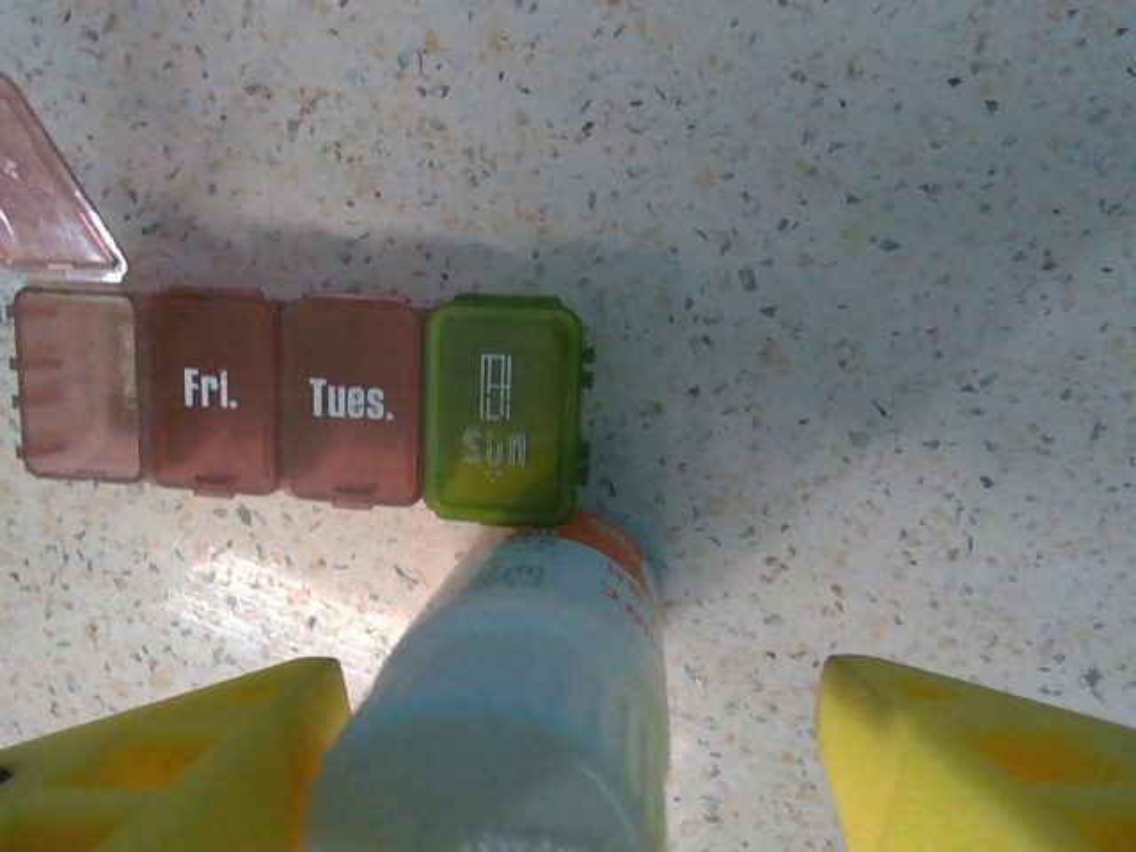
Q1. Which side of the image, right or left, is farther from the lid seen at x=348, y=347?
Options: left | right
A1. right

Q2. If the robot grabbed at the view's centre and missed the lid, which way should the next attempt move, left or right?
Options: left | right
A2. left

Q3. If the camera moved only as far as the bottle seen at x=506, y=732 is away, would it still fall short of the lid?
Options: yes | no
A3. yes

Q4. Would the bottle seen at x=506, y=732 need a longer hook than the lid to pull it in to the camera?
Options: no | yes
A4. no

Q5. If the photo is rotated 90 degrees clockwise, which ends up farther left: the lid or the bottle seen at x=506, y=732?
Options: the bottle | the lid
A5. the bottle

